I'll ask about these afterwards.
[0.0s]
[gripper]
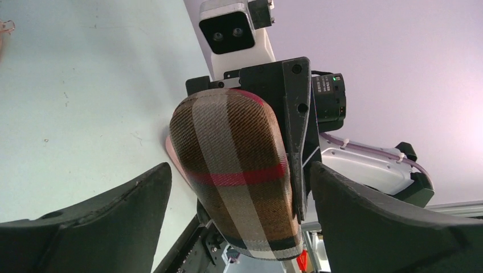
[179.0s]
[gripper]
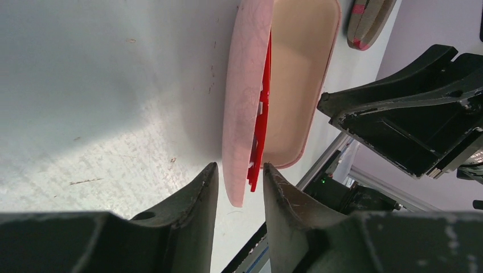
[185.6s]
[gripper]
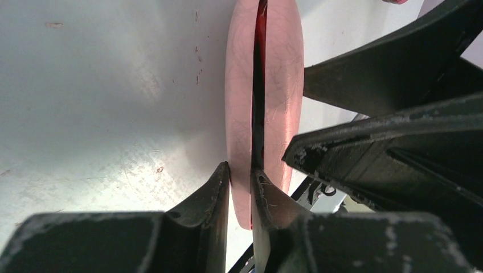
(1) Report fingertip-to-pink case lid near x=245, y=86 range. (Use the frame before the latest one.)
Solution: 5.0 cm
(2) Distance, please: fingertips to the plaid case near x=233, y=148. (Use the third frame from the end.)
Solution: 3.4 cm
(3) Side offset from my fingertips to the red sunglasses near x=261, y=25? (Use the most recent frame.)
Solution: right: 1.0 cm
